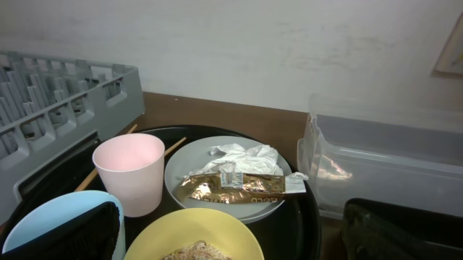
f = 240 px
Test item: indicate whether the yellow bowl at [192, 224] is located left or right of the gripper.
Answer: left
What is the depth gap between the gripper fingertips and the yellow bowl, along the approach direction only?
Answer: about 114 mm
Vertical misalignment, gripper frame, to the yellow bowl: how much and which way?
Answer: down: 127 mm
